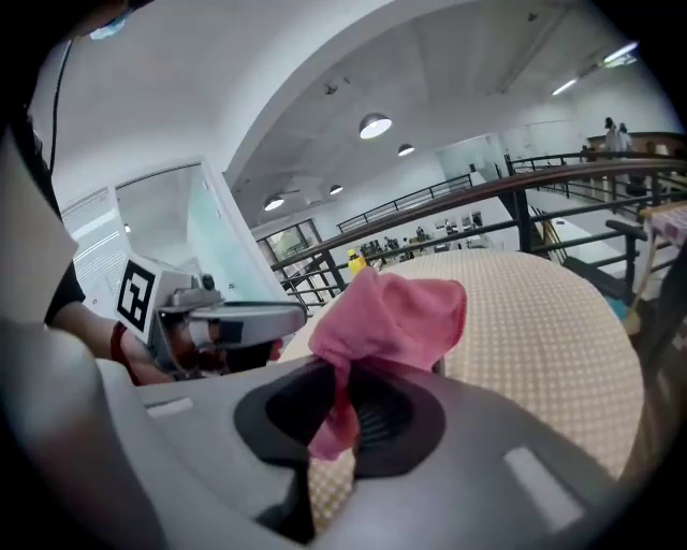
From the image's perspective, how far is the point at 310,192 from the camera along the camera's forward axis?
5.228m

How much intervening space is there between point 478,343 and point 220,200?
2366 millimetres

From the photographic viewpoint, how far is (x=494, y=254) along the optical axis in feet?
1.703

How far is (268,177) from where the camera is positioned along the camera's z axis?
15.768 feet

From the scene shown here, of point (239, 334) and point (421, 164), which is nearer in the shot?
point (239, 334)

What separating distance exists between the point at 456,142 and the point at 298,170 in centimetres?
664.7

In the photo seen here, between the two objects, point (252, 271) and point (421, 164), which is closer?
point (252, 271)

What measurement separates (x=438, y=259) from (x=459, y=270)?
0.607ft

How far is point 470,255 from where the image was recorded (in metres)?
0.608

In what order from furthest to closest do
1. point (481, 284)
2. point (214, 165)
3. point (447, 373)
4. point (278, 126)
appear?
point (278, 126) → point (214, 165) → point (481, 284) → point (447, 373)

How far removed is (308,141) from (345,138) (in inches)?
57.31

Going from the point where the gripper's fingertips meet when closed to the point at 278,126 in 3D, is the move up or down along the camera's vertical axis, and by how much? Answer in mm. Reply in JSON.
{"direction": "up", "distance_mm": 3566}

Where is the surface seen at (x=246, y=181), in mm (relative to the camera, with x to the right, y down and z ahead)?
(-3135, -2841, 4265)

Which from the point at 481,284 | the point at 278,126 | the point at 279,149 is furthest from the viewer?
the point at 279,149

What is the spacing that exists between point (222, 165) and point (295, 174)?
14.572 ft

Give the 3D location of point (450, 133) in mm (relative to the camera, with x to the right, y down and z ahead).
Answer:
(4171, -5468, 4606)

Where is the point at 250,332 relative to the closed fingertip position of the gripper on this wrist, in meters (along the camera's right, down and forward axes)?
(-0.078, 0.002, 0.021)

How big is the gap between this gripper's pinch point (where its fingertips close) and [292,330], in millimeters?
60

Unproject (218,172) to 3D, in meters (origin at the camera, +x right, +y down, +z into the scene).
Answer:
(-1.559, -1.208, 1.499)

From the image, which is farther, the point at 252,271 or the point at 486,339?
the point at 252,271

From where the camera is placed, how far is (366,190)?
24.222 feet

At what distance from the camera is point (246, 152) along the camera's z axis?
4.732ft

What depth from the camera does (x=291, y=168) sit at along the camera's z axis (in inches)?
200.76

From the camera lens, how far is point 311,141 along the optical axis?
424.2 cm

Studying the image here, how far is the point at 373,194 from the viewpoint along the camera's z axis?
738.3cm

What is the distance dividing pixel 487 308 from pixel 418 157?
7.898 metres

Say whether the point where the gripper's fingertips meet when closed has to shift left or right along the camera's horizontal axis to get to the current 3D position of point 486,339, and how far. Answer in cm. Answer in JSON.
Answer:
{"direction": "right", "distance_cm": 31.6}
